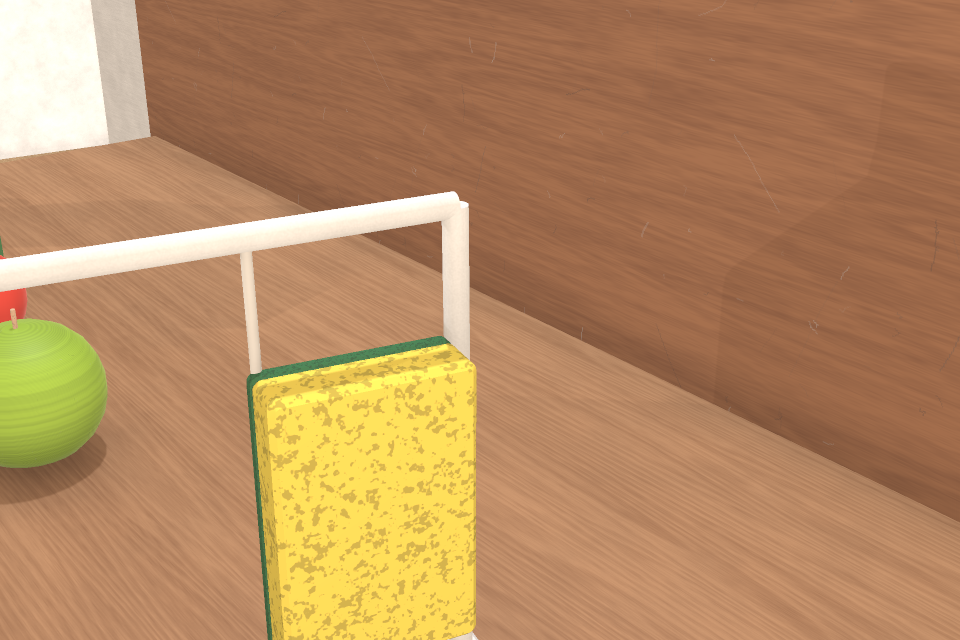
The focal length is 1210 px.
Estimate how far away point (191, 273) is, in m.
0.888
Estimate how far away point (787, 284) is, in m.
0.629
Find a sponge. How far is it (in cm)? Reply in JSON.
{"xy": [367, 493], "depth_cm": 38.8}
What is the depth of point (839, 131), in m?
0.580
